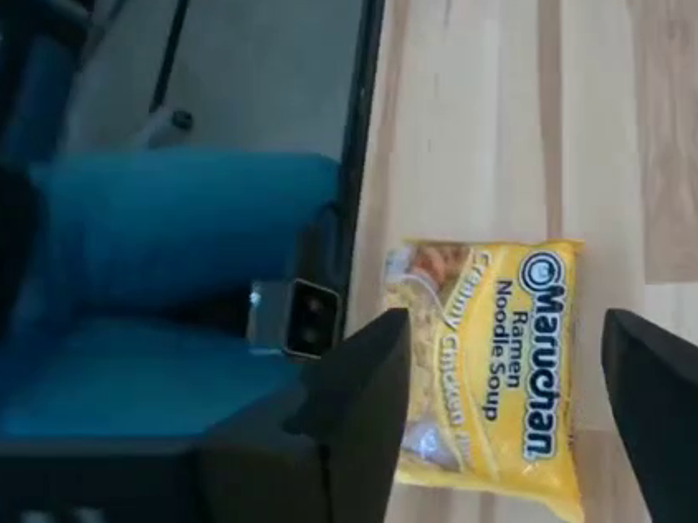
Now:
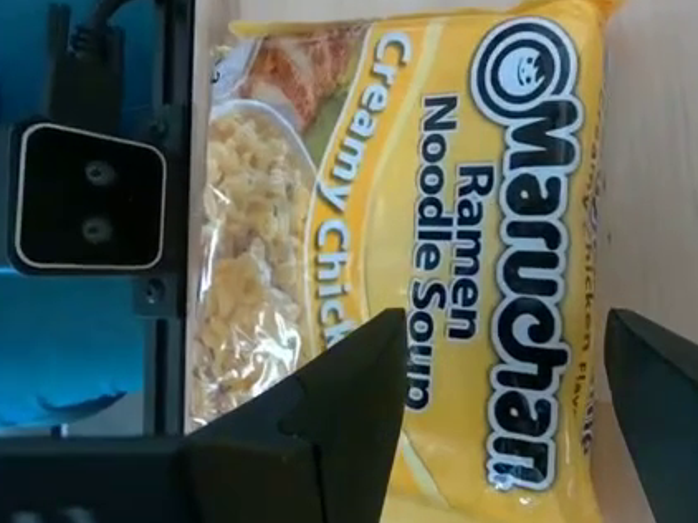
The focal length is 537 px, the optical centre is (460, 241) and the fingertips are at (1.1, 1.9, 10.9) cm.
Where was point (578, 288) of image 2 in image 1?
[565, 365]
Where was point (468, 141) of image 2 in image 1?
[517, 300]
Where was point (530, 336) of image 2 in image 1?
[544, 386]
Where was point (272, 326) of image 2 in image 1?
[416, 385]
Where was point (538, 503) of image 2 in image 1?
[546, 465]
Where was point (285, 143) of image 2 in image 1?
[427, 296]
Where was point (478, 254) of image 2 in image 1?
[521, 349]
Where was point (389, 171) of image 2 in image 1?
[480, 311]
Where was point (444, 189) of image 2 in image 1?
[505, 321]
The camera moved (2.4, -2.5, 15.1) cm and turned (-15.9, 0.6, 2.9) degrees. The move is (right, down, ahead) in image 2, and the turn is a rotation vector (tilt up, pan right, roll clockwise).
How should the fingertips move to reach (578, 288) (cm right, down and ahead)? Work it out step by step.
In image 1: (565, 365)
Lens distortion: small
Without the rotation = (565, 365) rotated by (15.9, -0.6, -2.9) degrees = (559, 209)
Disparity in y = 209 - 288 = -79 px
Pixels from centre = 209 - 241 = -32 px
Depth = (focal length · move down - pixels from centre · move ahead) / disparity = (537 · (-2.5) - (-32) · 15.1) / (-79) = (-1342.5 - (-483.2)) / (-79) = -859.3 / (-79) = 10.9 cm
Right of the camera = (x - centre x) · depth / focal length = (578 - 460) · 10.9 / 537 = 2.4 cm
Down from the camera = (y - centre y) · depth / focal length = (288 - 241) · 10.9 / 537 = 1.0 cm
From the fingertips = (right, down, depth) - fingertips = (2.4, 1.0, 10.9) - (1.1, 1.9, 10.9) = (1.3, -0.9, 0.0) cm
Between the fingers? yes
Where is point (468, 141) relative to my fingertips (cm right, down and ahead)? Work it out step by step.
In image 1: (517, 300)
Lens distortion: small
Without the rotation = (517, 300) rotated by (15.9, -0.6, -2.9) degrees = (511, 147)
Disparity in x = 511 - 468 = 43 px
Pixels from centre = 511 - 460 = 51 px
Depth = (focal length · move right - pixels from centre · move ahead) / disparity = (537 · 2.4 - 51 · 15.1) / 43 = (1288.8 - 770.1) / 43 = 518.7 / 43 = 12.1 cm
Right of the camera = (x - centre x) · depth / focal length = (468 - 460) · 12.1 / 537 = 0.2 cm
Down from the camera = (y - centre y) · depth / focal length = (141 - 241) · 12.1 / 537 = -2.3 cm
From the fingertips = (right, down, depth) - fingertips = (0.2, -2.3, 12.1) - (1.1, 1.9, 10.9) = (-0.9, -4.2, 1.2) cm
Between the fingers? no
